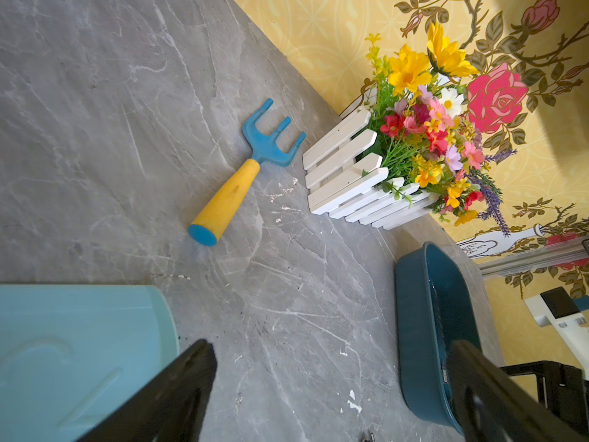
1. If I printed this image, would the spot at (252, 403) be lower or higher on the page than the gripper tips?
Lower.
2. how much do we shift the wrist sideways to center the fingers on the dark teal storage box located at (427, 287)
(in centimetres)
14 cm right.
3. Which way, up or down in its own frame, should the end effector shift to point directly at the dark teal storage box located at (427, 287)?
Down.
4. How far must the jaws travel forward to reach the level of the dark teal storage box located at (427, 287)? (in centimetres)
21 cm.
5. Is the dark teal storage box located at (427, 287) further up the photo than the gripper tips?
Yes.
